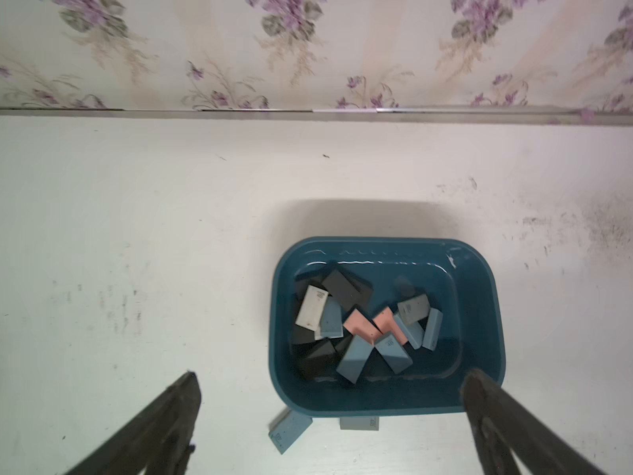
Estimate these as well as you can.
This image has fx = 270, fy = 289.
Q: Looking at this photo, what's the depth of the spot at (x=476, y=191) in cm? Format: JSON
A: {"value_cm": 38.0}
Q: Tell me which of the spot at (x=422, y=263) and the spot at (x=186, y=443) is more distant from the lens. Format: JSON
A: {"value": "spot at (x=422, y=263)"}
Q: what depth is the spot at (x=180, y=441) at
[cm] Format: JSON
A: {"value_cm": 8.7}
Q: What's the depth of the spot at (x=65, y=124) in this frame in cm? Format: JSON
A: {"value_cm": 38.7}
